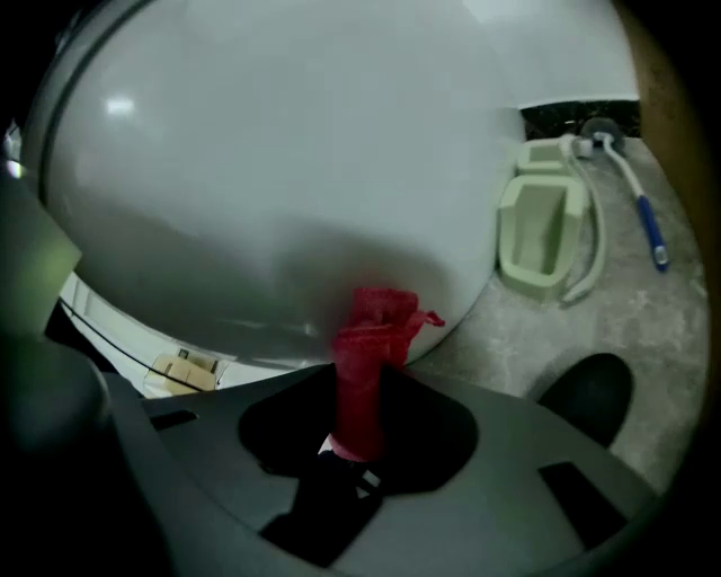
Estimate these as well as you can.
Looking through the camera, the spot at (394, 337) is about 10 cm away.
The red cloth located at (379, 321) is at a depth of 10 cm.
The distance of the red cloth located at (379, 321) from the spot at (354, 342) is about 2 cm.
